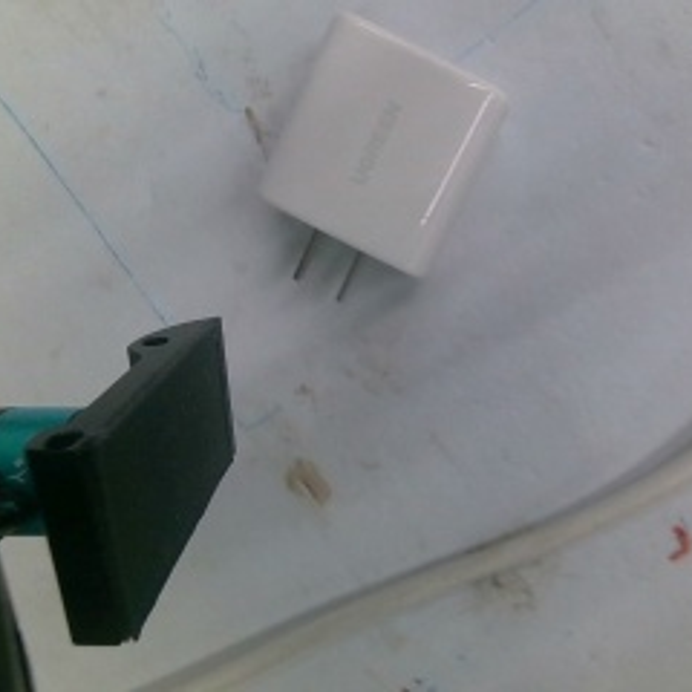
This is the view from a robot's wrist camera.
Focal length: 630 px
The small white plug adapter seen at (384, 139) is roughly 4.6 centimeters across.
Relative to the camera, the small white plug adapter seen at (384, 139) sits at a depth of 14.7 centimeters.
